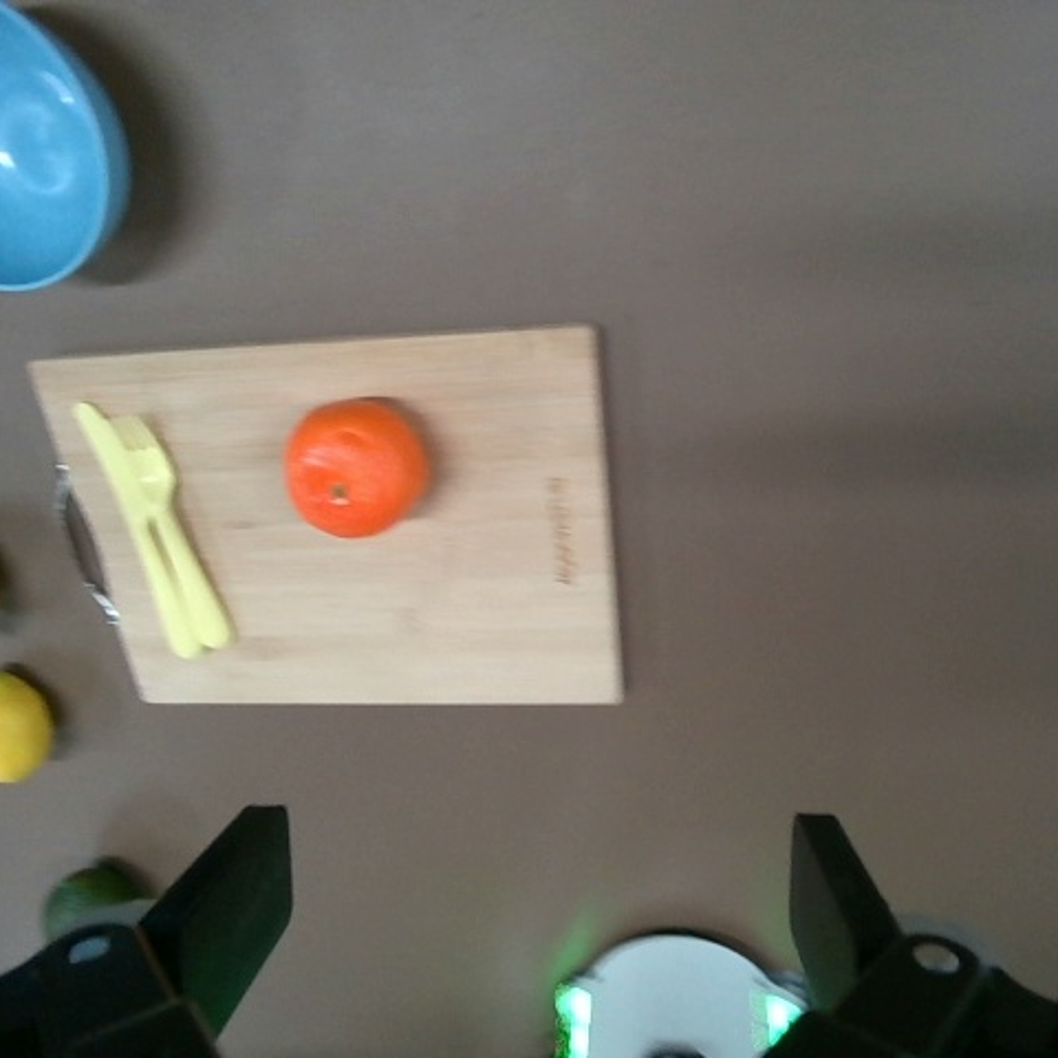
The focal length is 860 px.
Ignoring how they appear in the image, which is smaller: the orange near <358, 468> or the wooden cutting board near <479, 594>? The orange
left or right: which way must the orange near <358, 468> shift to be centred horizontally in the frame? Right
